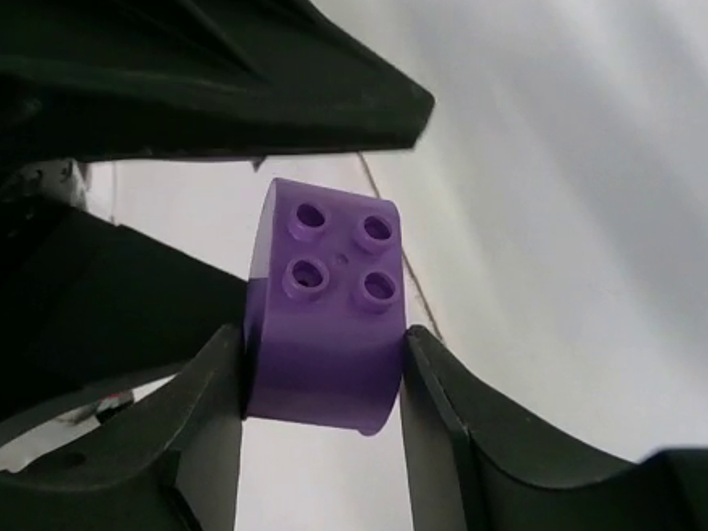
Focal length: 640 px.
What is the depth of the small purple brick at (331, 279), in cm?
14.6
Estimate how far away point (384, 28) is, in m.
0.445
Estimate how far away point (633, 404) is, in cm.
31.7
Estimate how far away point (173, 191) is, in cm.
75.0
